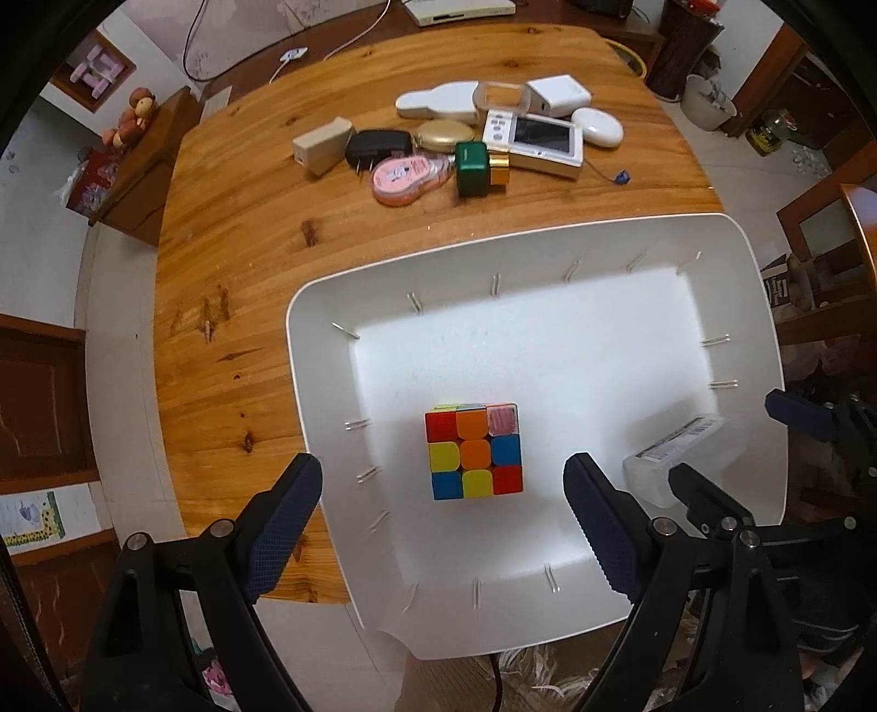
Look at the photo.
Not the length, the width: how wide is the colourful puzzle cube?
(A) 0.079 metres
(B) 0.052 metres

B

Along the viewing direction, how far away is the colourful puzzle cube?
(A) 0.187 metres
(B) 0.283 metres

A

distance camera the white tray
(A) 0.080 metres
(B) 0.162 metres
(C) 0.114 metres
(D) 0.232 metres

D

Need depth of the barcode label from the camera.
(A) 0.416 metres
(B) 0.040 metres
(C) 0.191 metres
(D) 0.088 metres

C

